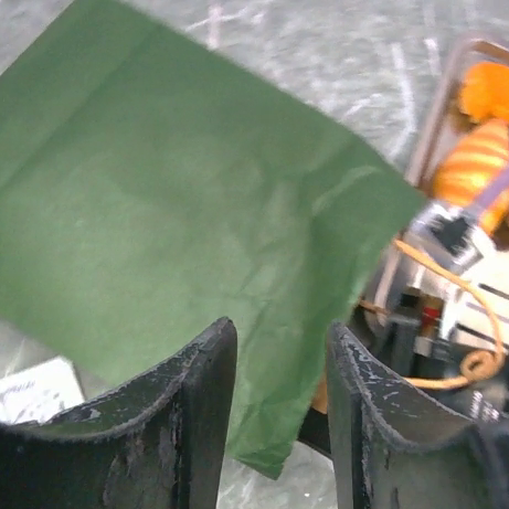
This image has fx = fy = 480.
[request] To bring the small white tag located at column 29, row 396 to the middle of the view, should the image content be dragged left or right?
[reply] right
[request] To retreat from the small white tag located at column 29, row 396, should a gripper at the image's centre head left or right in the picture?
[reply] right
